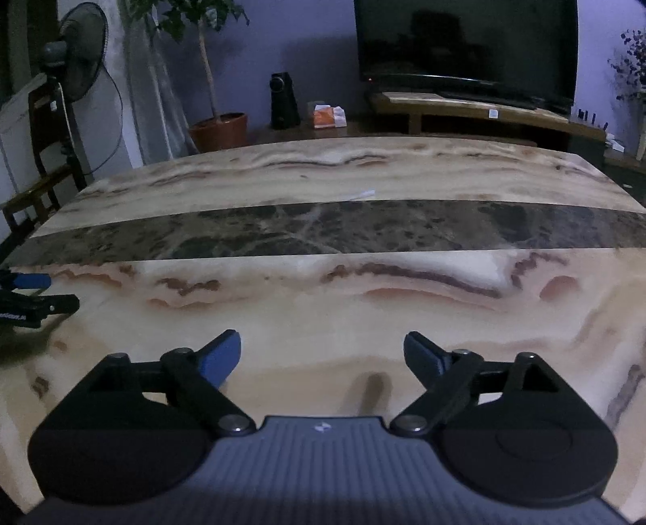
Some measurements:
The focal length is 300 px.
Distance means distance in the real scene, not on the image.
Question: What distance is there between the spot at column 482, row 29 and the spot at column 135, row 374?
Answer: Just about 56.0 inches.

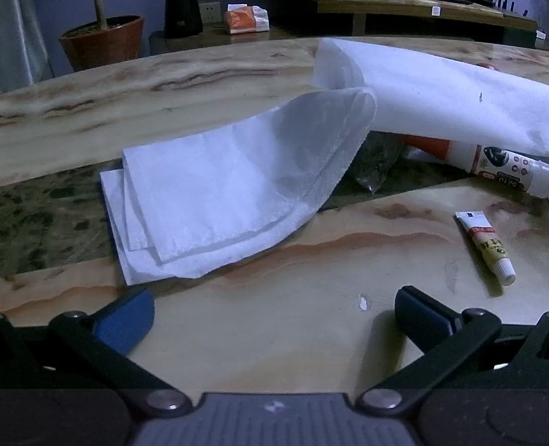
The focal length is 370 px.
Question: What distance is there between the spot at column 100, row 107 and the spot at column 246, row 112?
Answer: Just about 6.1 inches.

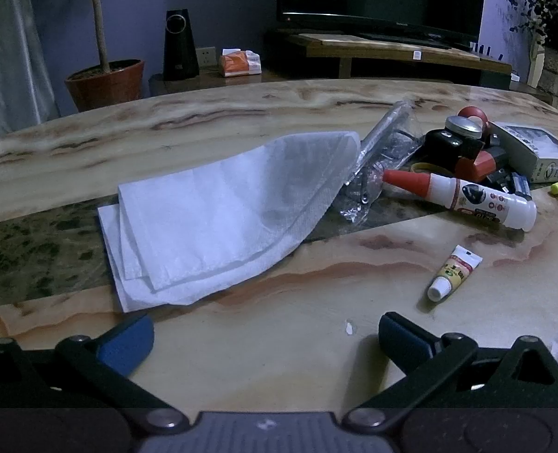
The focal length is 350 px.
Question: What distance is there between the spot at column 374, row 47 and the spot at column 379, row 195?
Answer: Just about 40.1 inches.

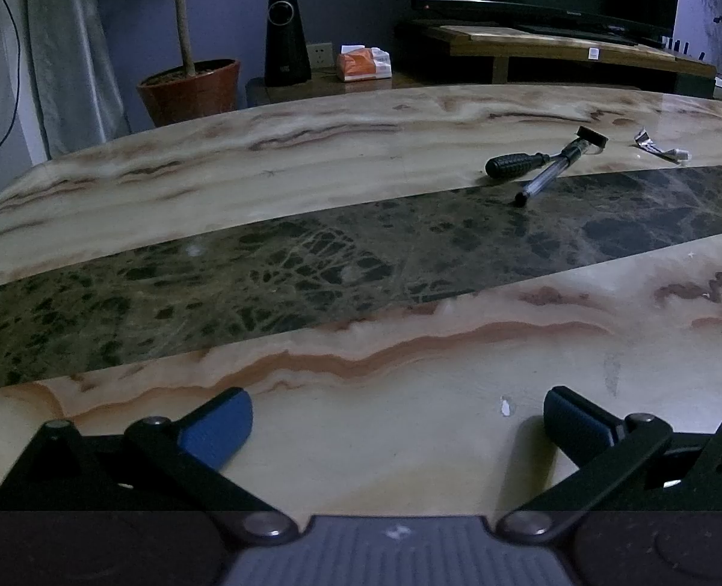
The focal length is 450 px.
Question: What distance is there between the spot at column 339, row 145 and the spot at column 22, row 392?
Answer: Just about 11.8 inches.

